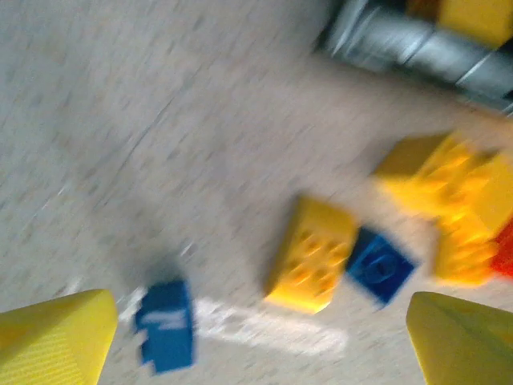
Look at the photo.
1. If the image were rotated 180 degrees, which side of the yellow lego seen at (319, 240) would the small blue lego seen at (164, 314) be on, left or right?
right
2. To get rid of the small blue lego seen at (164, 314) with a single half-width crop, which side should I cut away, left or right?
left
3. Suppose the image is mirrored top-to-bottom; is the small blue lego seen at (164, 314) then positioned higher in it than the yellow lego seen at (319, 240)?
yes
